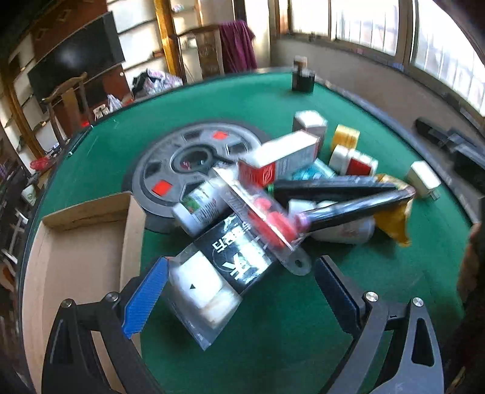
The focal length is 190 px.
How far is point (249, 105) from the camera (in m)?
0.35
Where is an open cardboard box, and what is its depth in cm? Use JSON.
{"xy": [133, 236], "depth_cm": 15.1}
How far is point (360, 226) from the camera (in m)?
0.13
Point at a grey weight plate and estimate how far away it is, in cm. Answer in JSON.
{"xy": [188, 163], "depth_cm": 24.6}
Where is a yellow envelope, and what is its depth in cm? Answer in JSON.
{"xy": [394, 224], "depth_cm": 13.9}
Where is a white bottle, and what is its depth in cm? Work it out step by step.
Position in the image: (199, 208)
Edge pixels: (180, 225), (220, 193)
Size in the image = √((220 - 180)² + (225 - 193)²) = 51 px
True size ≈ 4.1 cm
Distance = focal length · true size / size in the image = 190 · 4.1 / 51 = 15.3 cm
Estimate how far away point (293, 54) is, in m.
1.27
